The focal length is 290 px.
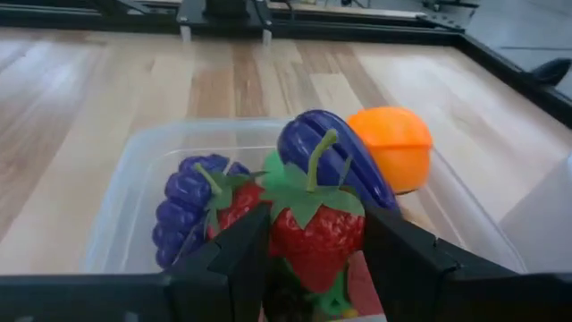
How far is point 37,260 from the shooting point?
0.153 metres

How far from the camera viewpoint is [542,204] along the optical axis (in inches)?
5.82

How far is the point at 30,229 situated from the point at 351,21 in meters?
0.484

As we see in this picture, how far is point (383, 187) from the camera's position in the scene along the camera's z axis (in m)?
0.122

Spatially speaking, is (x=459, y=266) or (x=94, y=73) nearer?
(x=459, y=266)

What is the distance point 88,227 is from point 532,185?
331 mm

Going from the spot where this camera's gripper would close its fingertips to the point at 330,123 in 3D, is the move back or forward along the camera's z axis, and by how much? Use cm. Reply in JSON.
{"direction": "forward", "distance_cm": 1.9}

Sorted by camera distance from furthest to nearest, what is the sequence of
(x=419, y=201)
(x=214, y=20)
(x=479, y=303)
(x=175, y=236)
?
(x=214, y=20), (x=419, y=201), (x=175, y=236), (x=479, y=303)

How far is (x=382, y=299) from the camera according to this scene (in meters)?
0.086

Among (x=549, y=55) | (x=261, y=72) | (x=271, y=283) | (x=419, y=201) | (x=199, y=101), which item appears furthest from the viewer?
(x=549, y=55)

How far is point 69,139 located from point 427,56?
1.490 feet

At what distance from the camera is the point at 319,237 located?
0.086 m

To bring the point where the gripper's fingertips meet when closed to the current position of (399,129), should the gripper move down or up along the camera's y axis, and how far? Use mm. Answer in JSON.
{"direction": "up", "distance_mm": 35}

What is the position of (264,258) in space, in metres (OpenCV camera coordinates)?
(-0.007, 0.030, 0.092)

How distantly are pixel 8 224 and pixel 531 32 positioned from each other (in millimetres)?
5067

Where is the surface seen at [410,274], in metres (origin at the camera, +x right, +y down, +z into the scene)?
(0.030, 0.027, 0.070)

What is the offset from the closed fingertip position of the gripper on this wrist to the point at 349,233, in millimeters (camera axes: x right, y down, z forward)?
(8, 3, -21)

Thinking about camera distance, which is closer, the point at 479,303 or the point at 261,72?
the point at 479,303

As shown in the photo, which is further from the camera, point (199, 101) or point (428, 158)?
point (199, 101)

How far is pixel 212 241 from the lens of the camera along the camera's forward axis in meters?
0.074

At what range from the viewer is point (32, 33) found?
349 mm

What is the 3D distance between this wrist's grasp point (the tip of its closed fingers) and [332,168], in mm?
19

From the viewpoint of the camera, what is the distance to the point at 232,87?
305mm

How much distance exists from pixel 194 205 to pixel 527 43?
14.907 ft

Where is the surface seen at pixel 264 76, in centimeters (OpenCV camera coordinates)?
(-2.6, -9.8, 33.1)

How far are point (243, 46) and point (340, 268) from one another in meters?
0.359

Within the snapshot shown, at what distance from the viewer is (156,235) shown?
0.469ft
